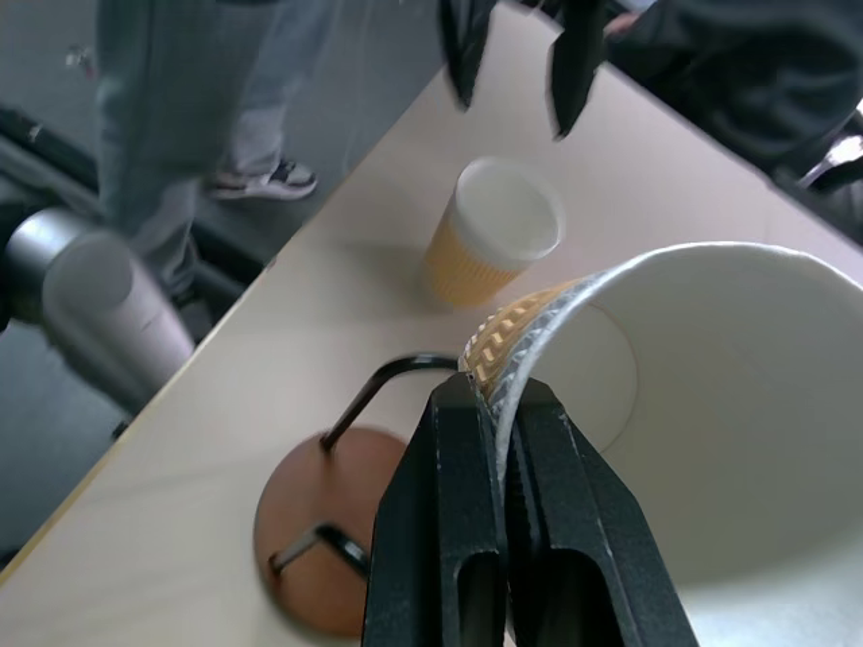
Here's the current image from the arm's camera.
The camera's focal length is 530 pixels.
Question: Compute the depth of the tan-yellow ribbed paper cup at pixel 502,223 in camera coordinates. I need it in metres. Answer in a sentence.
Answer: The camera sees the tan-yellow ribbed paper cup at pixel 502,223 at a depth of 0.322 m.

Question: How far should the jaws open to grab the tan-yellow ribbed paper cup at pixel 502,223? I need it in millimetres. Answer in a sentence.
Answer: The real-world width of the tan-yellow ribbed paper cup at pixel 502,223 is close to 63 mm.

